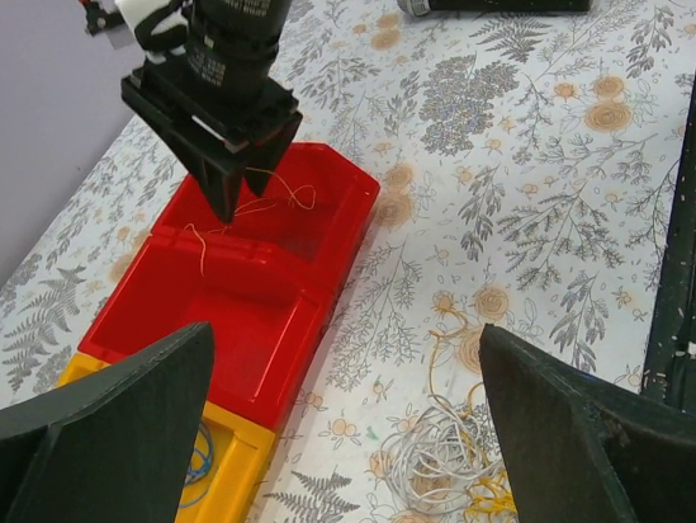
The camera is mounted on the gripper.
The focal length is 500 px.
**I'm trying to figure out if pixel 430,471 or pixel 141,339 is closer to the camera. Which?**
pixel 430,471

**So how far away from us is pixel 108,383 in this picture?**
roughly 9.4 centimeters

**From the camera, how far is pixel 326,286?**
roughly 42.2 centimeters

**From pixel 142,298, how far is pixel 108,383?**
roughly 38.9 centimeters

**Straight-line distance, pixel 141,339 to pixel 430,471?**
roughly 28.4 centimeters

**Pixel 644,405 and pixel 326,286: distance?**
roughly 34.3 centimeters

